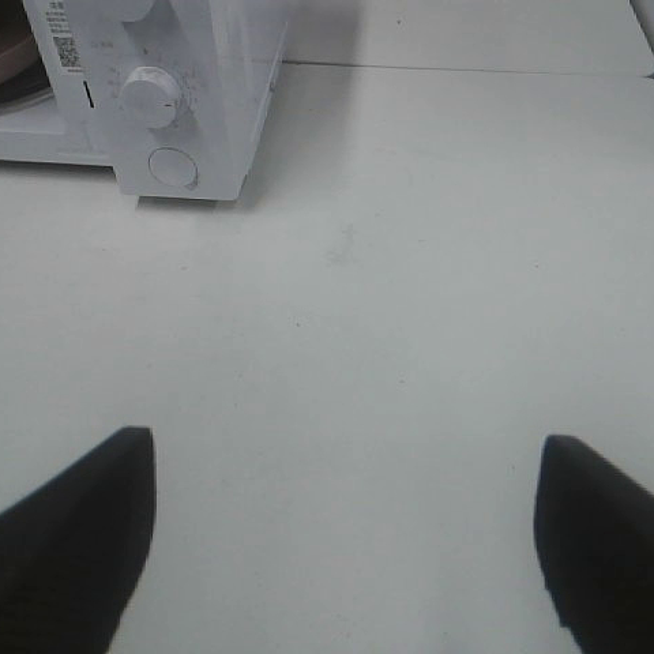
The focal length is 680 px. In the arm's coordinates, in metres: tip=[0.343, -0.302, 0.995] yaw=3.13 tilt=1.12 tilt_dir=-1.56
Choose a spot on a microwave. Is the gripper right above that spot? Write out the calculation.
Microwave: pixel (210, 82)
Going straight down, the gripper lands: below the image
Gap right in the image: about -0.091 m
Gap up in the image: about 0.354 m
Image right, in the arm's axes = (cos(yaw), sin(yaw)) = (cos(3.13), sin(3.13)) = (-1.000, 0.012)
Image up, in the arm's axes = (-sin(yaw), cos(yaw)) = (-0.012, -1.000)
Move = gap right * image right + gap up * image up = -0.091 * (-1.000, 0.012) + 0.354 * (-0.012, -1.000) = (0.087, -0.355) m
Goal = tip + move = (0.343, -0.302) + (0.087, -0.355) = (0.430, -0.657) m
Distance to move = sqrt(0.087^2 + (-0.355)^2) = 0.366 m
Lined up (within 0.02 m)? 0.366 >= 0.02, so no
